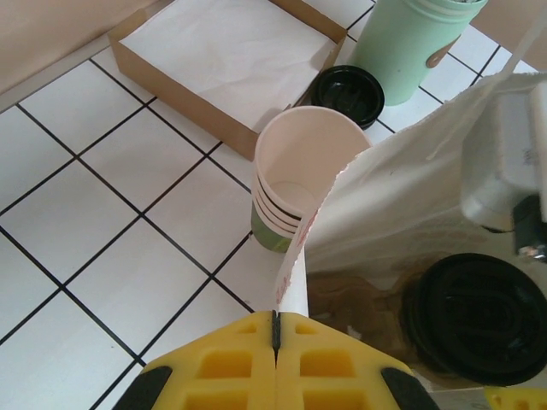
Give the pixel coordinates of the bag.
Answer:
(402, 188)

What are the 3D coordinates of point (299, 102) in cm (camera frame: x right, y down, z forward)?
(3.4, -13.0, 41.8)

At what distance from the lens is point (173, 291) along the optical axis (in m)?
0.34

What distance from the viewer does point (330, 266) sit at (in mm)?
303

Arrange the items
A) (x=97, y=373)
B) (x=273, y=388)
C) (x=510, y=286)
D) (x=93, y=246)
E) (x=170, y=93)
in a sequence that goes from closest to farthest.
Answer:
(x=273, y=388)
(x=510, y=286)
(x=97, y=373)
(x=93, y=246)
(x=170, y=93)

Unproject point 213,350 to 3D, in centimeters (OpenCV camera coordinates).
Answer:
(-1.2, 3.1, 7.1)

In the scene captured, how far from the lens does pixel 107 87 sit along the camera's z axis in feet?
1.34

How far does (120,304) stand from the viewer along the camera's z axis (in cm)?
32.3

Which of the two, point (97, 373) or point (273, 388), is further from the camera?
point (97, 373)

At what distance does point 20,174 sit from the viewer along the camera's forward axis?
1.155ft

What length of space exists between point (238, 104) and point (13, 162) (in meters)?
0.25

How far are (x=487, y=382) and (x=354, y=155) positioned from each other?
0.18 metres

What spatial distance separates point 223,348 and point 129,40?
16.39 inches

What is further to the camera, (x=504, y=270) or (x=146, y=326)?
(x=146, y=326)

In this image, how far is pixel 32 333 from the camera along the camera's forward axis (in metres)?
0.30

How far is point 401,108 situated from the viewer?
1.553 ft

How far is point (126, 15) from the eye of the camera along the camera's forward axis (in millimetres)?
464

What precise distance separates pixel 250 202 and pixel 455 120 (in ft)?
0.87
